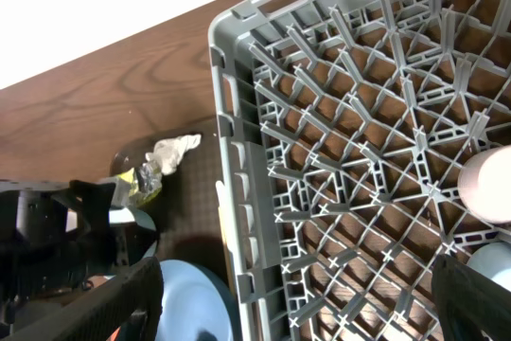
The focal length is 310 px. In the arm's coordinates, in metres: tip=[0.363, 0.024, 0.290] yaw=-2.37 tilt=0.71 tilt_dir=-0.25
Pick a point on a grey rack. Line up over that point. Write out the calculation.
Grey rack: pixel (358, 110)
Where the gripper would land: (401, 236)
Gap right in the picture ≈ -0.034 m
Gap up in the picture ≈ 0.136 m
Picture right, in the arm's axes = (cos(yaw), sin(yaw)) = (cos(-2.37), sin(-2.37)) = (-0.717, -0.697)
Picture up, in the arm's axes = (-sin(yaw), cos(yaw)) = (0.697, -0.717)
Move = gap right × picture right + gap up × picture up = -0.034 × (-0.717, -0.697) + 0.136 × (0.697, -0.717) = (0.119, -0.074) m
Goal = tip + move = (0.363, 0.024) + (0.119, -0.074) = (0.482, -0.050) m
Distance to move = √(0.119² + (-0.074)²) = 0.140 m
Already lined up (within 0.02 m)? 0.140 ≥ 0.02, so no
